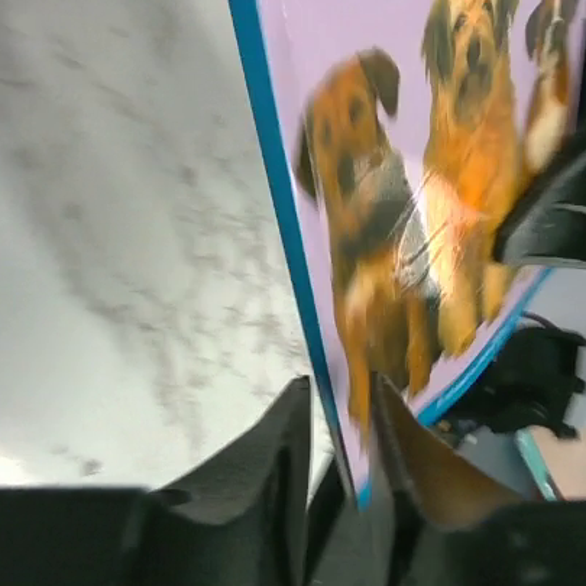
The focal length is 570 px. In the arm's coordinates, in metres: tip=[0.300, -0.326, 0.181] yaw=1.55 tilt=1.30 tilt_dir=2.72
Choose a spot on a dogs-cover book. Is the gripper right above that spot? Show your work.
Dogs-cover book: at (421, 90)
Going straight down, the gripper lands at: (333, 388)
Error right in the image ~ -0.005 m (measured in the arm's xy plane; from this camera angle, the point appears right of the landing spot)
Error up in the image ~ 0.074 m
Image right, in the arm's axes = (cos(yaw), sin(yaw)) = (cos(1.55), sin(1.55)) = (0.021, 1.000)
Image up, in the arm's axes = (-sin(yaw), cos(yaw)) = (-1.000, 0.021)
Move = error right * image right + error up * image up = -0.005 * (0.021, 1.000) + 0.074 * (-1.000, 0.021) = (-0.074, -0.003) m
Goal = tip + move = (0.300, -0.326) + (-0.074, -0.003) = (0.226, -0.329) m
Distance to move = sqrt((-0.074)**2 + (-0.003)**2) = 0.074 m
Lined up (within 0.02 m)? 0.074 >= 0.02, so no
